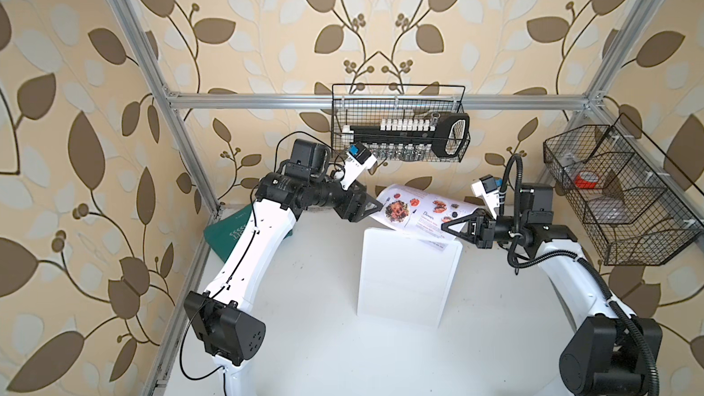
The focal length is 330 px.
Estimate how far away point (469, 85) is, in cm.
91.1
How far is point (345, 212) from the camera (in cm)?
67.1
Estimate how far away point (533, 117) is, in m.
0.984
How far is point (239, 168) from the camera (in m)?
1.136
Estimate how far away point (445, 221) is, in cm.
73.6
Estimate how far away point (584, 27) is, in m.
0.804
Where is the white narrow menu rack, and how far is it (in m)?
(391, 266), 0.781 m
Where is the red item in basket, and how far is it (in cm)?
(583, 179), 82.0 cm
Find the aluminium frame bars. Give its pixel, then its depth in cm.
(593, 101), 90.5 cm
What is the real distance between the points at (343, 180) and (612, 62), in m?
0.772
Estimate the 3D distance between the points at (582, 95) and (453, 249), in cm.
62.7
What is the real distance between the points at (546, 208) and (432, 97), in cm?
45.2
